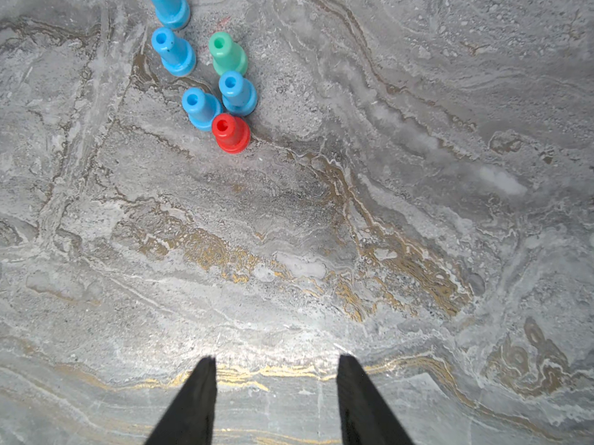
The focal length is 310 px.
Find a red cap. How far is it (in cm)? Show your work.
Pixel: (230, 129)
Endpoints: (222, 113), (241, 151)
Size in pixels = √((241 - 222)² + (151 - 113)²) = 42 px
Real size ≈ 3.1 cm
Distance = focal length · real size / size in pixels = 310 · 3.1 / 42 = 22.9 cm
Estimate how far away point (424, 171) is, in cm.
22.9
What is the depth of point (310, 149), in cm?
23.9
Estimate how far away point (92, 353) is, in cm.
25.1
